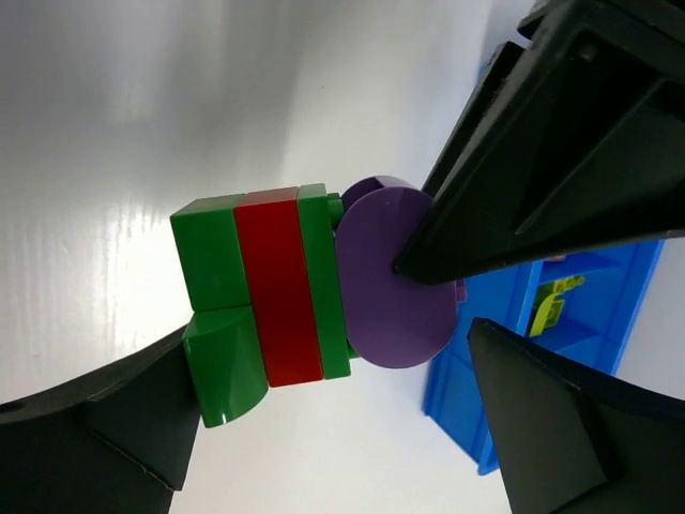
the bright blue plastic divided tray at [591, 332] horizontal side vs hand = right
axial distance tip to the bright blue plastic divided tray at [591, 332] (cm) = 15.4
